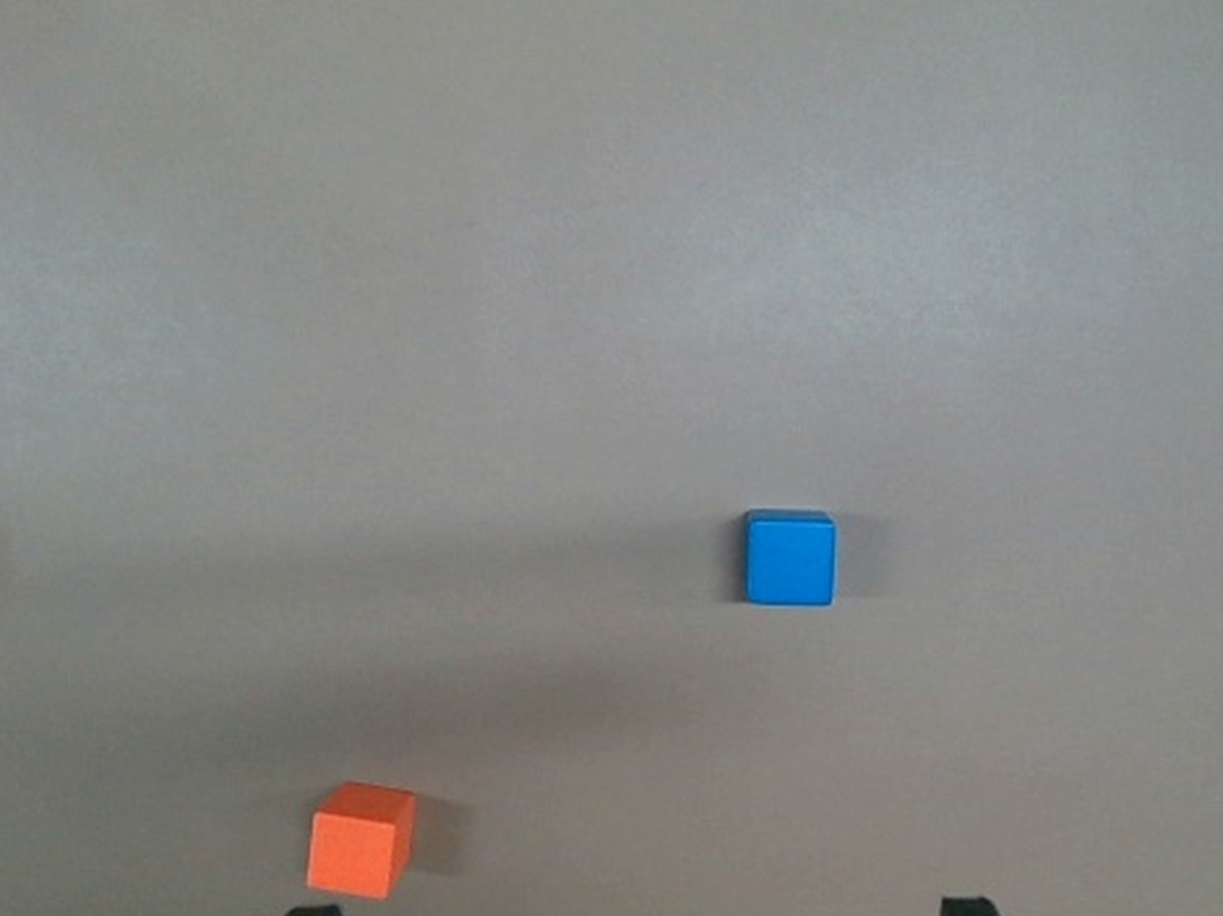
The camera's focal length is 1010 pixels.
**The blue block — depth in cm?**
57.6

**What's the camera depth reading for the orange-red cube in cm?**
60.9

**Width across the blue block, please. Measure in cm.**
5.0

